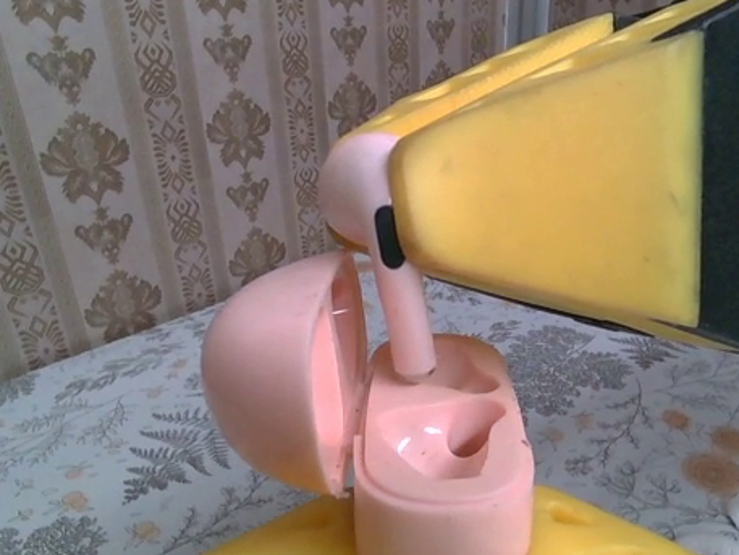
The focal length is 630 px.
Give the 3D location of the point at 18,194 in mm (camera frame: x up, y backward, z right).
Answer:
(63, -508, -268)

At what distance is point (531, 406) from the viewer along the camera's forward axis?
0.460 metres

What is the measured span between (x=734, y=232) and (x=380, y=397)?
47 mm

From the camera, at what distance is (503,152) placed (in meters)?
0.071

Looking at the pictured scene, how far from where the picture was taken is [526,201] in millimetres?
72

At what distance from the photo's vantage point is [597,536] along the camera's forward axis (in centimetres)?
6.9

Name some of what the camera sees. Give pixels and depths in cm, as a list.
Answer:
- charging case [437,510]: 6.0 cm
- earbud [359,178]: 8.1 cm

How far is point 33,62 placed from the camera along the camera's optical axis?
0.490 meters

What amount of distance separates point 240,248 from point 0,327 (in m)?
0.219

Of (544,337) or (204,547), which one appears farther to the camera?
(544,337)

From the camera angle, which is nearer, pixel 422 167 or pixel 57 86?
pixel 422 167

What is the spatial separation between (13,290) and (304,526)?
1.729 ft

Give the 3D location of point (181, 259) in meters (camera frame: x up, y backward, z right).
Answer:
(0.017, -0.616, -0.176)

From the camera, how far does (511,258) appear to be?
2.90 inches

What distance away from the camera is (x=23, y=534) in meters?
0.381

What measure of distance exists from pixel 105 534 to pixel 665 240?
0.391 metres

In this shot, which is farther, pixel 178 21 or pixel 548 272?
pixel 178 21

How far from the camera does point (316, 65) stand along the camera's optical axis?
0.653m
